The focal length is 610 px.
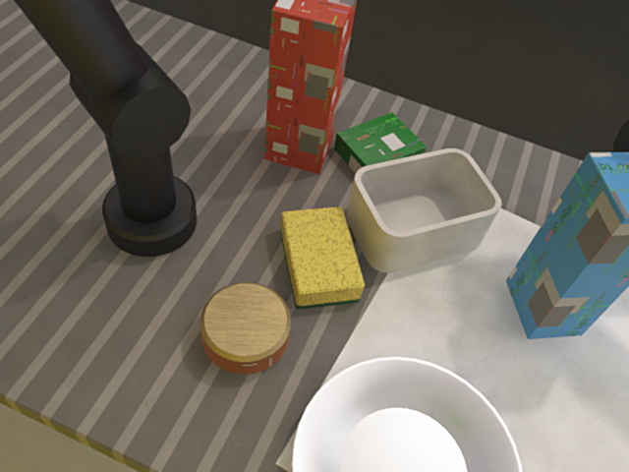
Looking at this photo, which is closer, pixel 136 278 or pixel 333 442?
pixel 333 442

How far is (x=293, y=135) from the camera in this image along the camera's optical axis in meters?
0.70

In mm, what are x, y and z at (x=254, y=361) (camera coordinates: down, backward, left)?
(113, -546, 55)

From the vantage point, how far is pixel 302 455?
509 millimetres

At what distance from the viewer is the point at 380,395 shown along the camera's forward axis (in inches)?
22.09

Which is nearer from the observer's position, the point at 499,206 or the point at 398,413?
the point at 398,413

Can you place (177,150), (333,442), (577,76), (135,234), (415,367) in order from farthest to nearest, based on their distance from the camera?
(577,76)
(177,150)
(135,234)
(415,367)
(333,442)

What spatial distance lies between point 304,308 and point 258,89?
34.3 centimetres

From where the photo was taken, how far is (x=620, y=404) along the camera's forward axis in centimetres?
59.0

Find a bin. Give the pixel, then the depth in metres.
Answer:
[421, 205], 0.717 metres

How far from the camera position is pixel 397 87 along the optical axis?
1.06 metres

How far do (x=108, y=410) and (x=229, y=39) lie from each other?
1.835 ft

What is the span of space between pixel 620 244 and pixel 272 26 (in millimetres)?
373

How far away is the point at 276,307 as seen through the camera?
57.7cm

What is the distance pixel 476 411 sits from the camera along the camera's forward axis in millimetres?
552

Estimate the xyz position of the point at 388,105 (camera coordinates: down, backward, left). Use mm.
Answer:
(-178, -826, -101)

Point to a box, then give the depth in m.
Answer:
(377, 142), 0.739 m

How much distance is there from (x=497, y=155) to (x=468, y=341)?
0.934 ft

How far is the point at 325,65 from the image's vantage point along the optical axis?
0.61 meters
